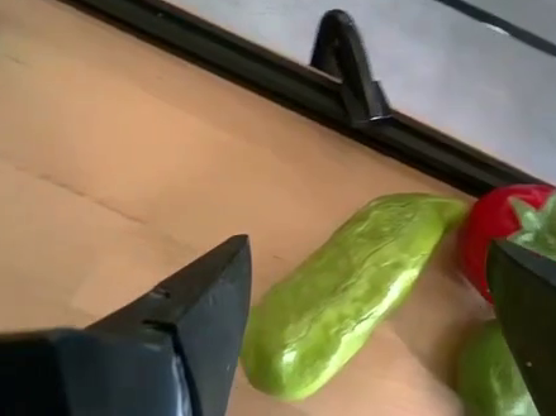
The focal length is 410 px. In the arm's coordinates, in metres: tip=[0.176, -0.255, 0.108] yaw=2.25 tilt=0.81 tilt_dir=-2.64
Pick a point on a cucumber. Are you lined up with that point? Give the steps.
Cucumber: at (346, 287)
Where the gripper would land if lowered straight down: (330, 306)
Error right in the picture ~ 0.008 m
Error up in the picture ~ 0.009 m
Picture right, in the arm's axes = (cos(yaw), sin(yaw)) = (cos(2.25), sin(2.25)) = (-0.628, 0.778)
Picture up, in the arm's axes = (-sin(yaw), cos(yaw)) = (-0.778, -0.628)
Move = error right * picture right + error up * picture up = 0.008 * (-0.628, 0.778) + 0.009 * (-0.778, -0.628) = (-0.012, 0.001) m
Goal = tip + move = (0.176, -0.255) + (-0.012, 0.001) = (0.164, -0.254) m
Length of the move = sqrt((-0.012)**2 + 0.001**2) = 0.012 m
Lined up (within 0.02 m)? 0.012 < 0.02, so yes
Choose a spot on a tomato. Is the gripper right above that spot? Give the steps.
Tomato: at (536, 235)
Where the gripper would land if lowered straight down: (330, 306)
Error right in the picture ~ 0.097 m
Error up in the picture ~ 0.033 m
Picture right, in the arm's axes = (cos(yaw), sin(yaw)) = (cos(2.25), sin(2.25)) = (-0.628, 0.778)
Picture up, in the arm's axes = (-sin(yaw), cos(yaw)) = (-0.778, -0.628)
Move = error right * picture right + error up * picture up = 0.097 * (-0.628, 0.778) + 0.033 * (-0.778, -0.628) = (-0.087, 0.055) m
Goal = tip + move = (0.176, -0.255) + (-0.087, 0.055) = (0.089, -0.200) m
Length of the move = sqrt((-0.087)**2 + 0.055**2) = 0.103 m
Lined up (within 0.02 m)? 0.103 >= 0.02, so no
